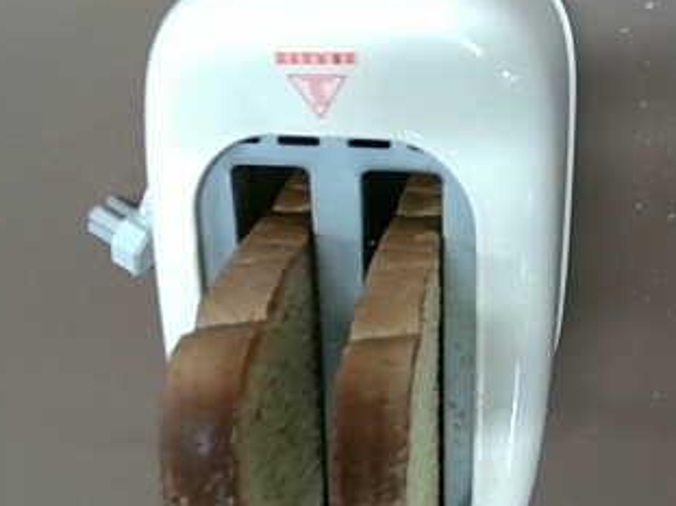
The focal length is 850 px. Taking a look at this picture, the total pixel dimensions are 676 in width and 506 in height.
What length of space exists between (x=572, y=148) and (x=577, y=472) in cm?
18.6

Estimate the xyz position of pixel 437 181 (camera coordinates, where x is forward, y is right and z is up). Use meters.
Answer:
(0.286, 0.034, 0.024)

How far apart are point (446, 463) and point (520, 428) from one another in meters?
0.030

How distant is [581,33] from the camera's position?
1.223ft

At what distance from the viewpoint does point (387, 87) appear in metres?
0.241

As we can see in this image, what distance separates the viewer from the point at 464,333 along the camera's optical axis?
0.266 m

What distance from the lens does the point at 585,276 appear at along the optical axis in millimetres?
413

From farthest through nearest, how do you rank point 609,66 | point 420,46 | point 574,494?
point 574,494 > point 609,66 > point 420,46

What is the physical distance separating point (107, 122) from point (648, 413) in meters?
0.322

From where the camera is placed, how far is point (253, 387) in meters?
0.226

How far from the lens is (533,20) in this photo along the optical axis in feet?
0.855

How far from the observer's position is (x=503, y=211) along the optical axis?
24.6 centimetres

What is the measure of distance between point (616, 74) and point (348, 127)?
0.598ft

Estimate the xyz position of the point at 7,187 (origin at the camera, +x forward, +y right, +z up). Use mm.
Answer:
(487, -177, 36)

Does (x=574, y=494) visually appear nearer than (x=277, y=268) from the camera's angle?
No

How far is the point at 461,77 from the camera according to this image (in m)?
0.235

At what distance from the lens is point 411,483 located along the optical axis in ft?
0.696

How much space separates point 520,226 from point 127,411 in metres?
0.340

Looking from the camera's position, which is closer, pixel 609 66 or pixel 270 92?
pixel 270 92

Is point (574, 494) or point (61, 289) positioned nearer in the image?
point (574, 494)

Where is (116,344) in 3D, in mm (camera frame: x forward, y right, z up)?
(505, -124, -52)

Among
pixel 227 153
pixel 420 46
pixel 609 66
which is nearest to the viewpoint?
pixel 420 46

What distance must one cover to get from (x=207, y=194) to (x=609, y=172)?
208mm
